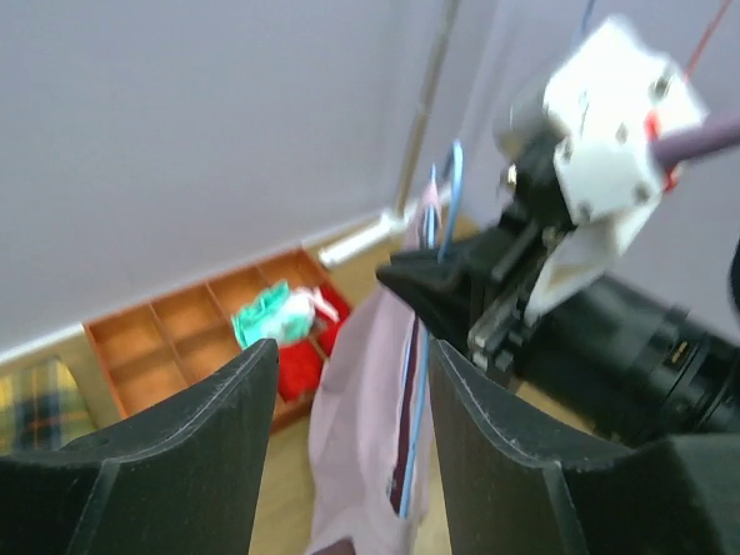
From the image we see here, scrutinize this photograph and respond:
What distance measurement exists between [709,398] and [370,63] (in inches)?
28.13

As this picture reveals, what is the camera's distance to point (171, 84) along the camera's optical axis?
0.594 metres

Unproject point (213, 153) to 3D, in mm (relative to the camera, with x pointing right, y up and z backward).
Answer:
(-219, 173, -686)

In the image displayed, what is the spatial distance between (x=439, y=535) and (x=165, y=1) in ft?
2.244

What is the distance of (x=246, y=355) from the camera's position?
0.411ft

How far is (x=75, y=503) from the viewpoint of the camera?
0.161 ft

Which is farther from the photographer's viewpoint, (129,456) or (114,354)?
(114,354)

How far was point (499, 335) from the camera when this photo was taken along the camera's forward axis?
0.170 meters

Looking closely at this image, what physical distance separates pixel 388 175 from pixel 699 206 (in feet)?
1.700

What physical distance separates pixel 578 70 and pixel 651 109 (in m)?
0.021

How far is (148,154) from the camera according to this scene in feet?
2.063

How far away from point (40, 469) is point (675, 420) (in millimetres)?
185

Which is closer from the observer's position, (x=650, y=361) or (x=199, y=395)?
(x=199, y=395)

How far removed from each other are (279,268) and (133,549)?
2.544 ft

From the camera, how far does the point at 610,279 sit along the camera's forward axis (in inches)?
7.45

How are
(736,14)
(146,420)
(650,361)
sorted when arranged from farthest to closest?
(736,14) > (650,361) > (146,420)

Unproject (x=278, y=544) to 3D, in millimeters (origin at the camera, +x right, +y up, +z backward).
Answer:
(-104, -303, -547)

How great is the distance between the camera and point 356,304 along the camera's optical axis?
0.819 metres

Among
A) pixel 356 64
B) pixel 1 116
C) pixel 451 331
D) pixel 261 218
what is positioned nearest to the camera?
pixel 451 331

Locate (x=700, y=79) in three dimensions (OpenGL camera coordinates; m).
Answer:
(0.442, 0.264, -0.648)

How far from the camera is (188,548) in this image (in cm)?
7.4

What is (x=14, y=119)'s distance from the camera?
20.27 inches

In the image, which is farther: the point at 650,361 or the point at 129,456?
the point at 650,361
